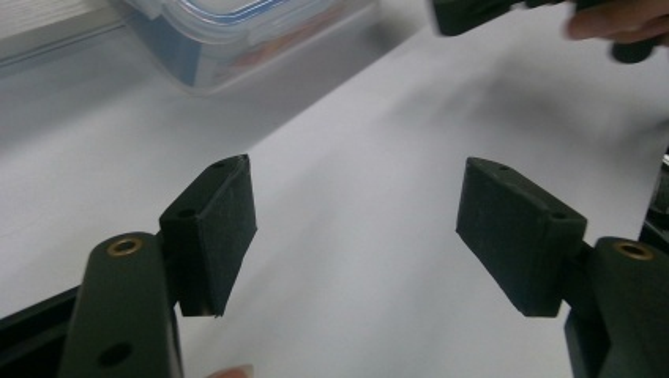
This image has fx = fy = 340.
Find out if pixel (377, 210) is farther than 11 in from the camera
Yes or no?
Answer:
no
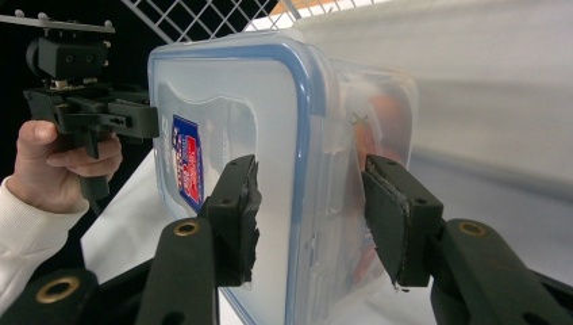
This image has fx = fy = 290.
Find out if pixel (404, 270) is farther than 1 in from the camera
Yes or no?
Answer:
yes
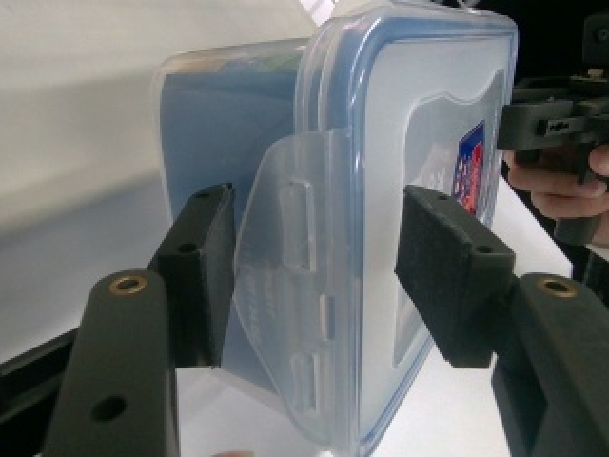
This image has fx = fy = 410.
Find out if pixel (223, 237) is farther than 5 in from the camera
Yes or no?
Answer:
no
